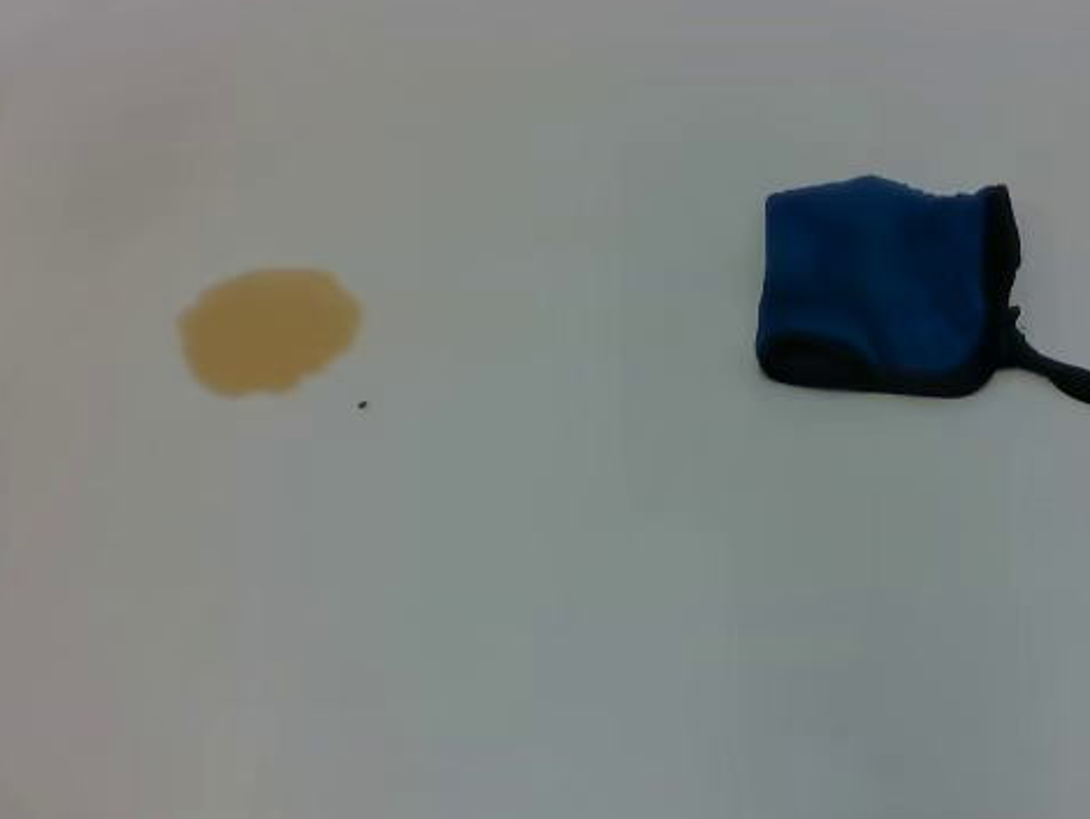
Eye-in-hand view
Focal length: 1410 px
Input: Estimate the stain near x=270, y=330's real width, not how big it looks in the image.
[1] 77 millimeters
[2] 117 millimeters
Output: [1]
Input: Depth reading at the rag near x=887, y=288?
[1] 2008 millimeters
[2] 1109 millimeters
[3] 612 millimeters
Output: [3]
